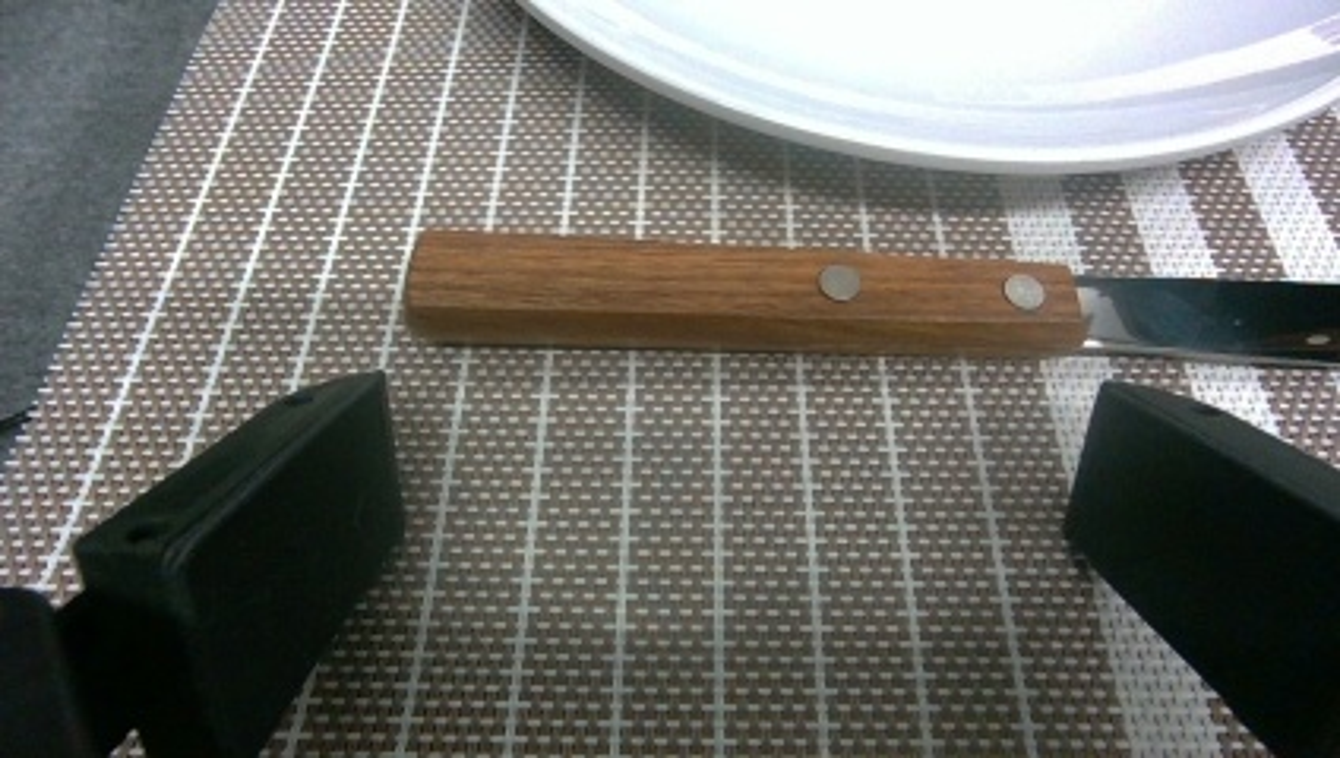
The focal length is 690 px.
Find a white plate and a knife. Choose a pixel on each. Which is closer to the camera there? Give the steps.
White plate: pixel (968, 86), depth ~ 12.6 cm
Knife: pixel (542, 292), depth ~ 9.7 cm
Compare the depths: 9.7 < 12.6
Answer: knife
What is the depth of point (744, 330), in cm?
9.9
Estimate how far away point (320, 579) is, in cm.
6.9
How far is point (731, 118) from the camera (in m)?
0.105
